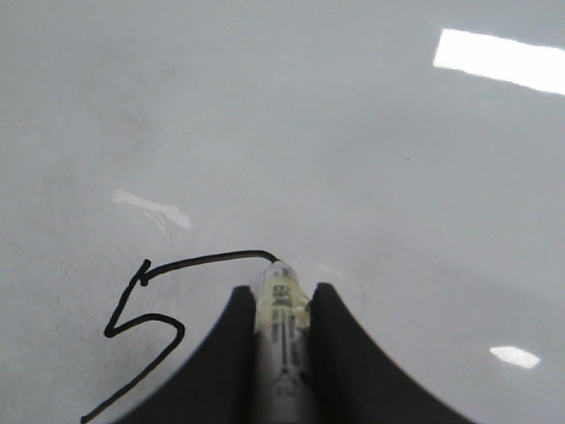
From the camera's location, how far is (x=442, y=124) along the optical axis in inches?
7.55

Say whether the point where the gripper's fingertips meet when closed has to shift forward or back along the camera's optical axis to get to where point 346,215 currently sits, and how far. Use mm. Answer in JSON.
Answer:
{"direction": "forward", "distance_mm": 83}

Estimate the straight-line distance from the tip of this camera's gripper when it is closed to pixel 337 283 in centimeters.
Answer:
8.6

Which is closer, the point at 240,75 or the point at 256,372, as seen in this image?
the point at 256,372

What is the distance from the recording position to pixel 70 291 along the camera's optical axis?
0.235 meters

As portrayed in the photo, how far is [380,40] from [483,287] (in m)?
0.119

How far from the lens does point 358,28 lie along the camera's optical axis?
204 mm

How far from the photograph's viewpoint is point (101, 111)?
238mm

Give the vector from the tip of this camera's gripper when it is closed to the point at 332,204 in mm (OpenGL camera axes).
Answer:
(21, 31, -85)

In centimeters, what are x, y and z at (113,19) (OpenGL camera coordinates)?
(-9.5, 10.0, -23.9)

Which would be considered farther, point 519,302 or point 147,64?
point 147,64

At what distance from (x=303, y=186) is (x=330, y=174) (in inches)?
0.56

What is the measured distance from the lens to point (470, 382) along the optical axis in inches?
7.23

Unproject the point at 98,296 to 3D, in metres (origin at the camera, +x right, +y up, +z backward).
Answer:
(-0.100, -0.050, -0.231)

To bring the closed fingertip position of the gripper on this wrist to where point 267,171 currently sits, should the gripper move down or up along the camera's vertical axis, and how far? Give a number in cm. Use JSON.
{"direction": "up", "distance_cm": 4.7}

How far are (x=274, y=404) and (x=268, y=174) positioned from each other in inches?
5.65

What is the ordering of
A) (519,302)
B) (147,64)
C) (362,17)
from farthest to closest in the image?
1. (147,64)
2. (362,17)
3. (519,302)

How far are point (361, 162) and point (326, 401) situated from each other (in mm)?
135

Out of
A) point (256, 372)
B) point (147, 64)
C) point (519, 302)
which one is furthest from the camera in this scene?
point (147, 64)

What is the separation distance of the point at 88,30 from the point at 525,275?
0.826ft

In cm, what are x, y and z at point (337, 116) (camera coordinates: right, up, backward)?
(2.4, 4.1, -20.4)

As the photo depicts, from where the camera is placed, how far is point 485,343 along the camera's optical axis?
0.600 feet

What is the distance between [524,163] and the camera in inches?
7.19

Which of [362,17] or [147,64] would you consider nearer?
[362,17]

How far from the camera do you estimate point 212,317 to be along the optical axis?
0.704ft

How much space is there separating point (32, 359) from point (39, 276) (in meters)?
0.044

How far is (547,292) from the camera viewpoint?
7.01 inches
